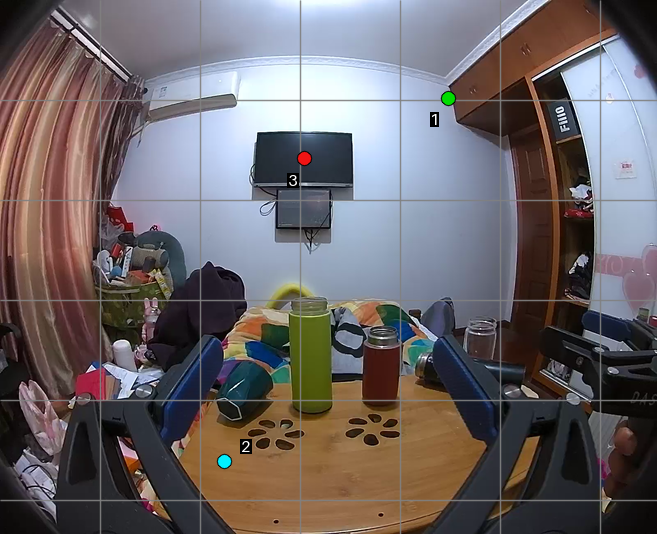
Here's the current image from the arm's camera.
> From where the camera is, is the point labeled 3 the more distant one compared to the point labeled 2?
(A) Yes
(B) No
A
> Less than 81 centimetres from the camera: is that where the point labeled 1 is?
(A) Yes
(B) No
B
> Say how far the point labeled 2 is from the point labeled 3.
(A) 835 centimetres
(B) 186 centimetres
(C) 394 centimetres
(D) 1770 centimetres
B
